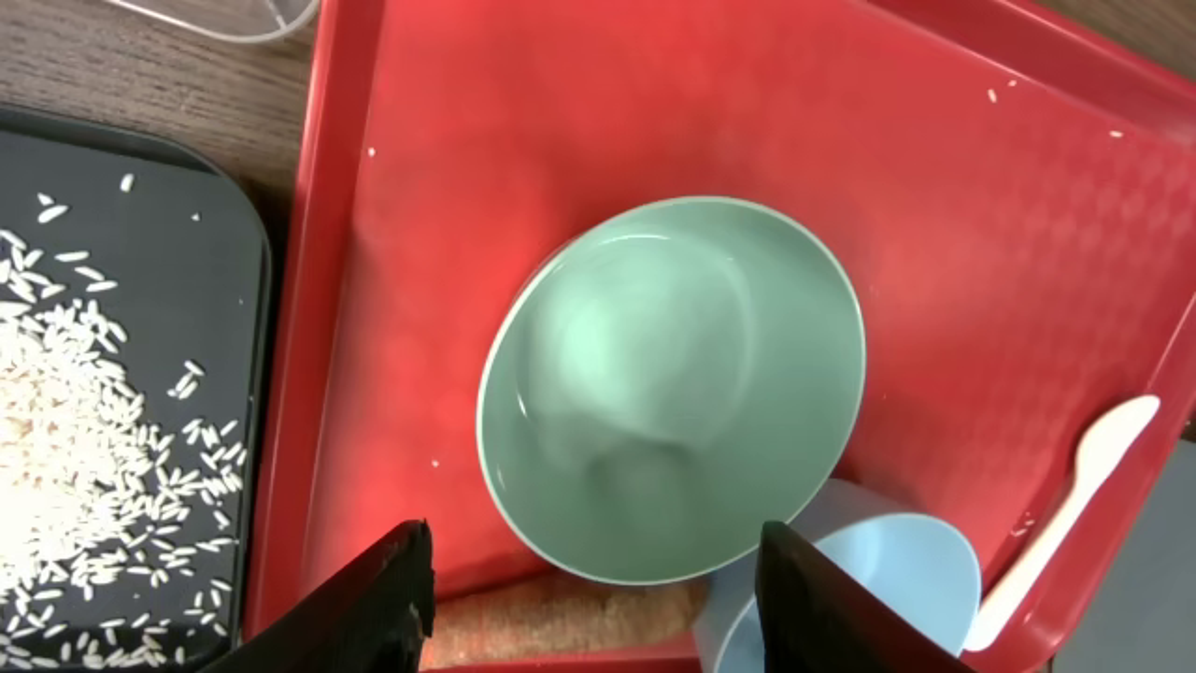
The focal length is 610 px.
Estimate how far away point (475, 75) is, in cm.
17.3
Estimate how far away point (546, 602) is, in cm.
21.8
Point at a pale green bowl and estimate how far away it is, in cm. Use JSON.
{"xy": [675, 374], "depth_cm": 22.0}
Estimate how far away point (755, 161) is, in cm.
20.6
